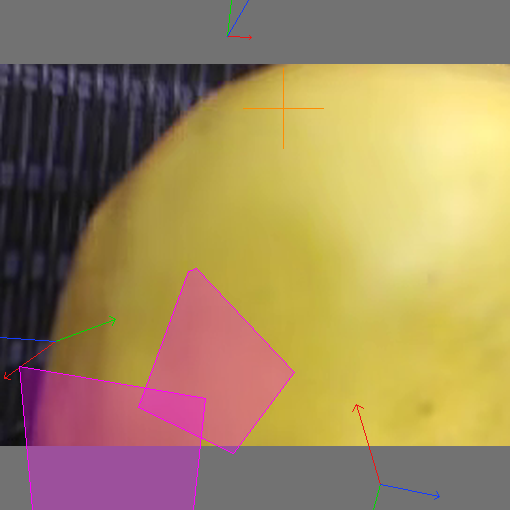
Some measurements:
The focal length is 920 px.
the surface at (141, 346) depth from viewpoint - 84 mm
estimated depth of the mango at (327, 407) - 80 mm
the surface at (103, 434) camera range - 88 mm
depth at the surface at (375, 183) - 77 mm
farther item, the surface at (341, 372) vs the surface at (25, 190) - the surface at (25, 190)
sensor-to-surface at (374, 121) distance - 78 mm
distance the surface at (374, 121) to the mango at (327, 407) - 25 mm
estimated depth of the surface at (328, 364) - 79 mm
